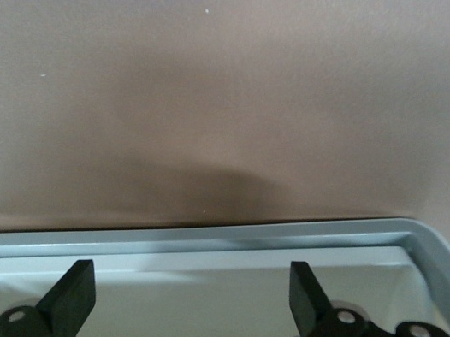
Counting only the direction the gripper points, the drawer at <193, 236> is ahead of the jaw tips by 2 cm.
